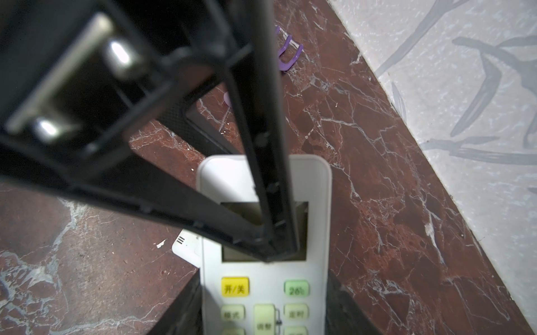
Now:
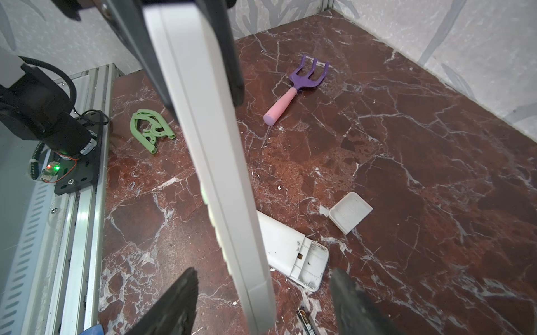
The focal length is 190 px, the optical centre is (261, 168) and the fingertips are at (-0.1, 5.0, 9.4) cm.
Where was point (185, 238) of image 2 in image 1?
[105, 246]
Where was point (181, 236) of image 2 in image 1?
[99, 242]
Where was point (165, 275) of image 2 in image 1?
[72, 297]
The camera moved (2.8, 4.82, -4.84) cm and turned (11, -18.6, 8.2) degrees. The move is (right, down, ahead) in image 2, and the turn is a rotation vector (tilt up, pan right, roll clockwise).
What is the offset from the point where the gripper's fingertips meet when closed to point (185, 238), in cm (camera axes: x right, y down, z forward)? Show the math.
In image 1: (105, 246)
Lens distortion: small
Corrected for the turn = (105, 246) rotated by (-11, 18.6, -8.2) degrees = (192, 290)
Disparity in y = 290 − 238 = 52 px
Pixels from centre = 290 − 168 = 122 px
Depth = (focal length × move down − pixels from centre × move ahead) ÷ disparity = (190 × 4.82 − 122 × (-4.84)) ÷ 52 = (915.8 − (-590.48)) ÷ 52 = 1506.28 ÷ 52 = 29.0 cm
Right of the camera ≈ -11.7 cm
Down from the camera ≈ 10.0 cm
From the fingertips = (right, down, depth) − fingertips = (-11.7, 10.0, 29.0) − (-0.1, 5.0, 9.4) = (-11.6, 5.0, 19.6) cm
Between the fingers? no
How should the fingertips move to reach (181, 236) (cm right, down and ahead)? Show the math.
In image 1: (99, 242)
Lens distortion: small
Corrected for the turn = (99, 242) rotated by (-11, 18.6, -8.2) degrees = (187, 286)
Disparity in y = 286 − 236 = 50 px
Pixels from centre = 286 − 168 = 118 px
Depth = (focal length × move down − pixels from centre × move ahead) ÷ disparity = (190 × 4.82 − 118 × (-4.84)) ÷ 50 = (915.8 − (-571.12)) ÷ 50 = 1486.92 ÷ 50 = 29.7 cm
Right of the camera ≈ -12.6 cm
Down from the camera ≈ 9.9 cm
From the fingertips = (right, down, depth) − fingertips = (-12.6, 9.9, 29.7) − (-0.1, 5.0, 9.4) = (-12.5, 4.9, 20.3) cm
Between the fingers? no
